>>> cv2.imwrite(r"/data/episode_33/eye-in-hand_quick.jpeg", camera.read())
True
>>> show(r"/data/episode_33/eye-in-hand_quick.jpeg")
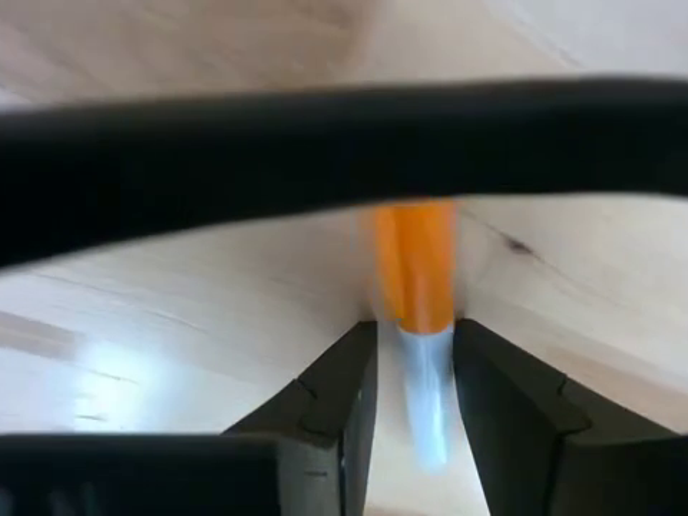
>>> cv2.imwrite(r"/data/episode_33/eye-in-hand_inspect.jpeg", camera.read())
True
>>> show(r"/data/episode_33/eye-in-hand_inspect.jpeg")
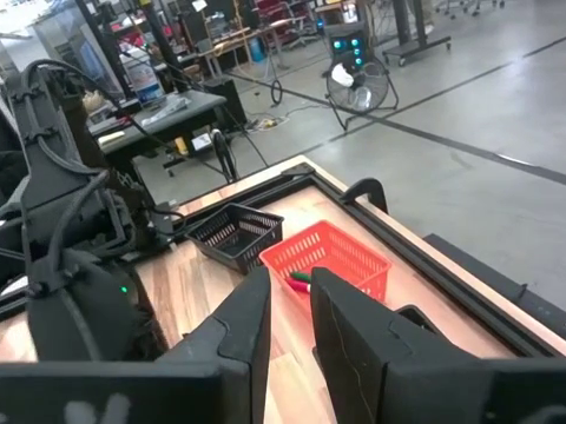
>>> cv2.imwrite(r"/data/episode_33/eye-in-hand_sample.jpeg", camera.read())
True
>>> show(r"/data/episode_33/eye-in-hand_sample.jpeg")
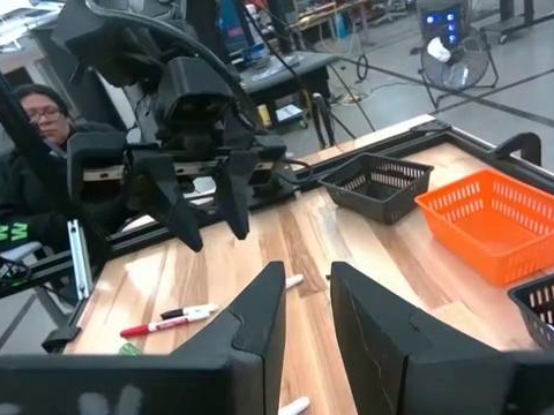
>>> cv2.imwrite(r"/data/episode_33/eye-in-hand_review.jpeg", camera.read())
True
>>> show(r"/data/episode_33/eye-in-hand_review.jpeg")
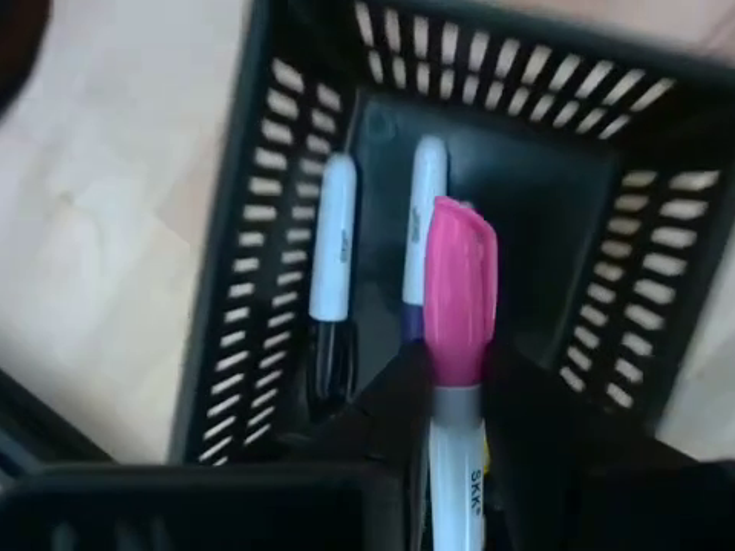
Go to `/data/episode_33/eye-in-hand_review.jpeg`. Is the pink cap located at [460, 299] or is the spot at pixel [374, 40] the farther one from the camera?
The spot at pixel [374, 40]
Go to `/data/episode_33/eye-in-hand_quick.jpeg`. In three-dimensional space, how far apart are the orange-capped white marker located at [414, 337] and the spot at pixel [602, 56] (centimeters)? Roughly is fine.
Approximately 6 cm
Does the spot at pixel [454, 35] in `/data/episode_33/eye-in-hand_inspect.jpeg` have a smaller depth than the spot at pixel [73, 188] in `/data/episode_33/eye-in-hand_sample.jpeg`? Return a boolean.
False
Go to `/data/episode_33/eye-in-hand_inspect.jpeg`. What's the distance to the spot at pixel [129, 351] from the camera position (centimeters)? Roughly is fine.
Approximately 26 cm
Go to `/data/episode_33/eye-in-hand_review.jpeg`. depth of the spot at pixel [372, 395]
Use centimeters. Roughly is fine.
Approximately 8 cm
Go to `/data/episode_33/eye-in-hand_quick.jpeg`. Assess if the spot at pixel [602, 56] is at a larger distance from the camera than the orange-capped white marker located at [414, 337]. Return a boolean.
False
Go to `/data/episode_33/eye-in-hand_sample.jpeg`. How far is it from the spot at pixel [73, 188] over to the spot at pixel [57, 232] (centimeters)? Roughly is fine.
Approximately 109 cm
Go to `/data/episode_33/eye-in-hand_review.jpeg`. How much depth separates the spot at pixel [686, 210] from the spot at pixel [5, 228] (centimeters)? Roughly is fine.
Approximately 8 cm
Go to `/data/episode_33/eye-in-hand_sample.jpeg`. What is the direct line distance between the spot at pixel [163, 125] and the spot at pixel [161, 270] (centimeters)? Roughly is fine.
Approximately 42 cm
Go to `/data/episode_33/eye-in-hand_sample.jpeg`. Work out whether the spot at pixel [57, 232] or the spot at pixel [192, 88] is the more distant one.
The spot at pixel [57, 232]
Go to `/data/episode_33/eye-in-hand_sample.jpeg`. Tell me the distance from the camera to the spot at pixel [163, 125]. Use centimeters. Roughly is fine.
Approximately 30 cm
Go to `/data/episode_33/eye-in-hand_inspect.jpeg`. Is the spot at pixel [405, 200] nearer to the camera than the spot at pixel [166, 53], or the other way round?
The spot at pixel [166, 53]
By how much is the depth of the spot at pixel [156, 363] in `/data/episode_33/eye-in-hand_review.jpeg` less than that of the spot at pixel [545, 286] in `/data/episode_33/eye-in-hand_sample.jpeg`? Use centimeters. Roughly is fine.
14 cm
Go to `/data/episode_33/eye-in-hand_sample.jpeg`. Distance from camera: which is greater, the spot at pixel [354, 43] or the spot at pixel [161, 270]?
The spot at pixel [354, 43]
